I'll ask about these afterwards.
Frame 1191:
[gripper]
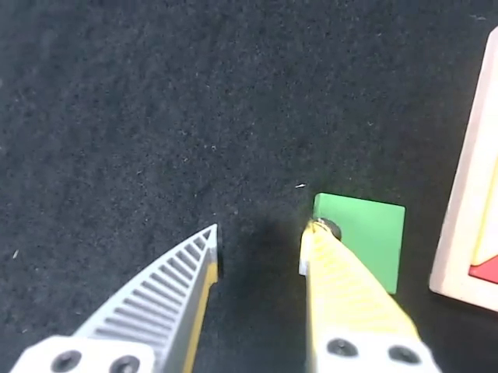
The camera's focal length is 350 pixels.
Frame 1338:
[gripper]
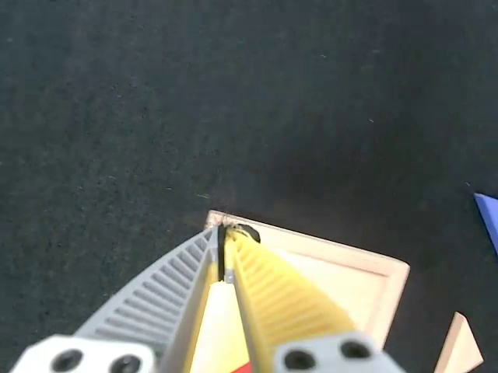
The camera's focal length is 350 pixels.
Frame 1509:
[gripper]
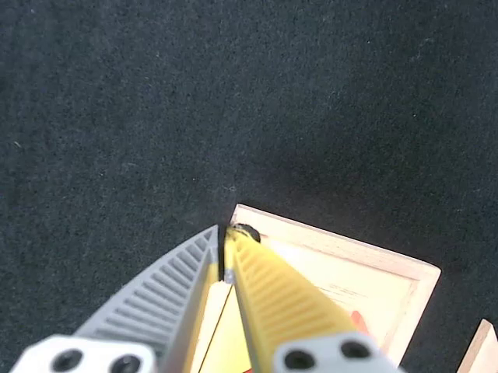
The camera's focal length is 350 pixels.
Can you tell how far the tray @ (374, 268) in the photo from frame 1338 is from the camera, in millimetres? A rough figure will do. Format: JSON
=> {"value_mm": 198}
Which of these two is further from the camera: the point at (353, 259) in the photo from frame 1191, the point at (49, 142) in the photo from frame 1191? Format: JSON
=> {"value": "point at (49, 142) in the photo from frame 1191"}
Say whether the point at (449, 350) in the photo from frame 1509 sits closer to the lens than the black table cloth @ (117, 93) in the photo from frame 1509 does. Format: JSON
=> {"value": false}
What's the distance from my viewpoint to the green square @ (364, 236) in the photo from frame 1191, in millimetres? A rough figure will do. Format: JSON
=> {"value_mm": 140}
